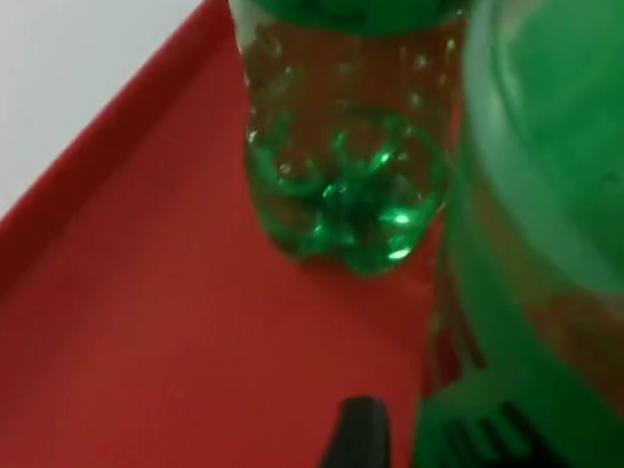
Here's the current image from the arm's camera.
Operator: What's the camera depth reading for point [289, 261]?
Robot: 25.0 cm
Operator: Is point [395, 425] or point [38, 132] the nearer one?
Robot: point [395, 425]
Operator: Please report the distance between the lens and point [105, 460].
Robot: 20.9 cm
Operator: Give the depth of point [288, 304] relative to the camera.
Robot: 24.0 cm
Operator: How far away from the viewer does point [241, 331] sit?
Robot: 23.3 cm
